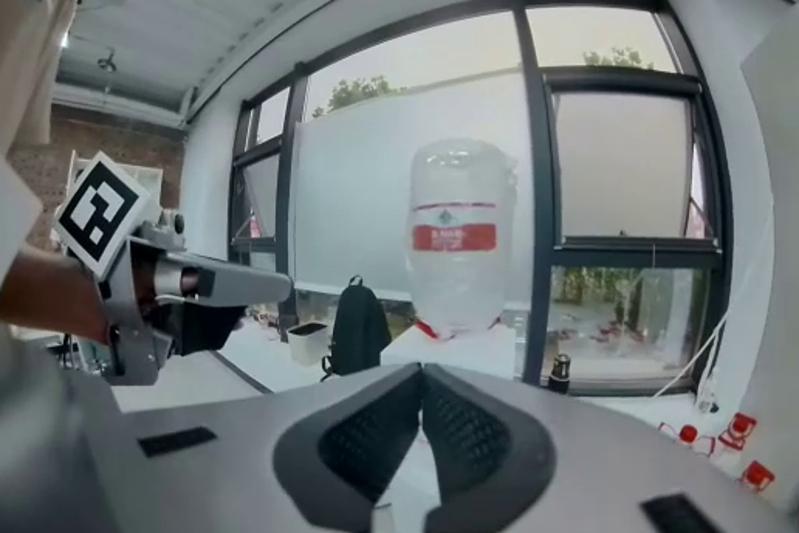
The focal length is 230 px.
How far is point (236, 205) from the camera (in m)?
1.909
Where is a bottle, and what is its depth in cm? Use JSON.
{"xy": [462, 197], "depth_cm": 46.8}
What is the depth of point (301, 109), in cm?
157.0
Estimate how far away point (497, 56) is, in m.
1.049
